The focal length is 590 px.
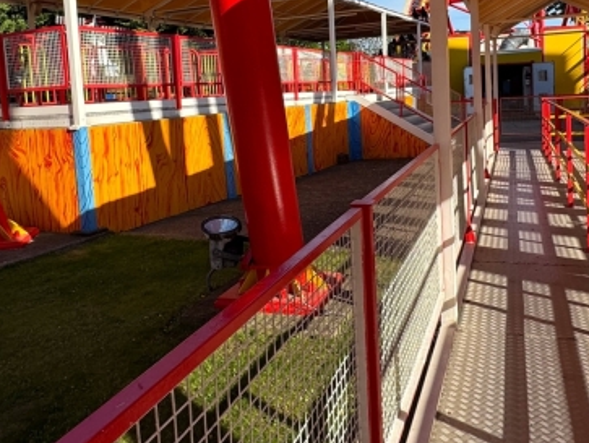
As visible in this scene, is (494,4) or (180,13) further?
(180,13)

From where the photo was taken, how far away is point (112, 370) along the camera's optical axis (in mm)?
4245

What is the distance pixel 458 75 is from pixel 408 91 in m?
10.5

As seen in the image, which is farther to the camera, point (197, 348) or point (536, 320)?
point (536, 320)

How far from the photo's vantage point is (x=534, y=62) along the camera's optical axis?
2788cm

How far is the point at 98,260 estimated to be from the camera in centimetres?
740

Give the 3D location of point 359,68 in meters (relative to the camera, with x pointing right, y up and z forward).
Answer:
(2.01, 4.77, 17.51)

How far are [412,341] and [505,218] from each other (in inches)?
179

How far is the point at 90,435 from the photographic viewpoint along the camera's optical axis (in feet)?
3.08

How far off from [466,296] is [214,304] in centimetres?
220

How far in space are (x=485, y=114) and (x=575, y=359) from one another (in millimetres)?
8635

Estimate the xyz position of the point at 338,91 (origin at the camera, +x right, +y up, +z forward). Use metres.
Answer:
(1.27, 3.78, 16.38)

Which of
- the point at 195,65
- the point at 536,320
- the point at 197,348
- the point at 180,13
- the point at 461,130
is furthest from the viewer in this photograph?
the point at 180,13

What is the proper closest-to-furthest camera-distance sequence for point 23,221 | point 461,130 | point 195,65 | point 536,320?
point 536,320 → point 461,130 → point 23,221 → point 195,65

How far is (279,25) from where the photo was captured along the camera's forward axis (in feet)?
69.1

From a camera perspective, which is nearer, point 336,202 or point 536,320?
point 536,320

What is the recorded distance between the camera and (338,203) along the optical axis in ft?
32.8

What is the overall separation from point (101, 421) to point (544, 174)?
11.2 meters

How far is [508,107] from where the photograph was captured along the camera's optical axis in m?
30.0

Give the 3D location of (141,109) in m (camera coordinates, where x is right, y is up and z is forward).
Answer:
(-2.51, 1.90, 9.58)

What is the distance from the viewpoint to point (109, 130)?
8868 mm

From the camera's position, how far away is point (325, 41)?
2934cm

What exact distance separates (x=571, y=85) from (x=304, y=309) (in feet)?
97.0
